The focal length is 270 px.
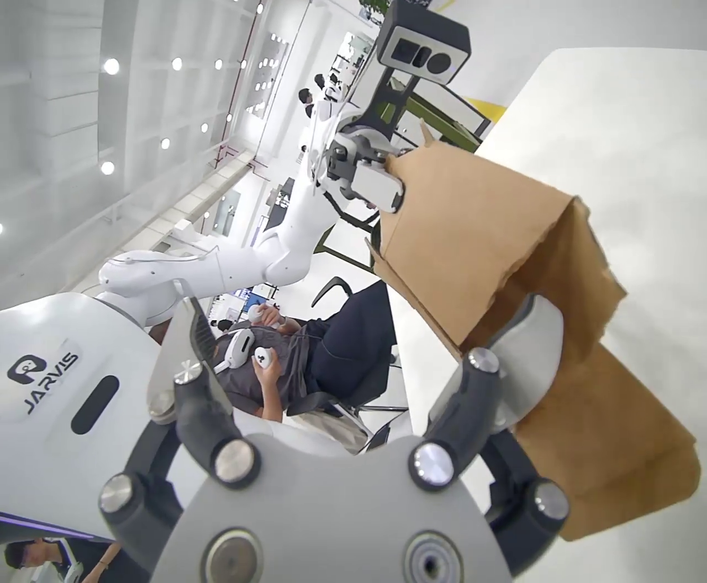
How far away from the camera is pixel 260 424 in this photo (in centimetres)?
45.7

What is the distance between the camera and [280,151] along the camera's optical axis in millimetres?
6660

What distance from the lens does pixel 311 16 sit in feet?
17.148

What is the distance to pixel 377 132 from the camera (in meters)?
0.247

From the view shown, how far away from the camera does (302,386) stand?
922mm

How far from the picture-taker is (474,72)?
1.842m

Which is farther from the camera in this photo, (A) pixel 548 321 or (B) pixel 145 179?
(B) pixel 145 179

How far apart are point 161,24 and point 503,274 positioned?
625.1cm

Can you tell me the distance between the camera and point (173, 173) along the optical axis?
5683 millimetres

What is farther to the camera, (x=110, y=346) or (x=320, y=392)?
(x=320, y=392)

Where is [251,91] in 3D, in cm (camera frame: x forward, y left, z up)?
(627.6, 223.2, 464.3)

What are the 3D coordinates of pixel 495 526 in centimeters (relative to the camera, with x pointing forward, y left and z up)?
(5.8, -3.9, -6.2)

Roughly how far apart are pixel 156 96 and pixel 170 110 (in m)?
0.437

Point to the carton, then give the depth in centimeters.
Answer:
(486, 236), 10.3 centimeters

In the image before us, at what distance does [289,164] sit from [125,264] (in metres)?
6.992

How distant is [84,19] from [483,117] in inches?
197.76

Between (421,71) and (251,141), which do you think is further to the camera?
(251,141)

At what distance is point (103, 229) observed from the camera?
14.606 ft
